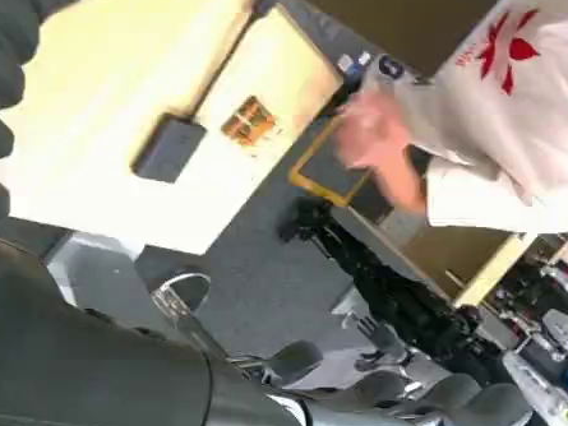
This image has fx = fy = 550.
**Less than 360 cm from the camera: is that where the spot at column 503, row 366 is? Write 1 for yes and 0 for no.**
1

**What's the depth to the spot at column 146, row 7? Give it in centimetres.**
48.0 cm

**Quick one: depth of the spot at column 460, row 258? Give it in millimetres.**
2650 mm

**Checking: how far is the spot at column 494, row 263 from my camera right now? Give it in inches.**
101.5 in

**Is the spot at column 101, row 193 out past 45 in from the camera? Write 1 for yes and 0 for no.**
0

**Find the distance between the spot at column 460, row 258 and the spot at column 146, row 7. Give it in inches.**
95.1 in

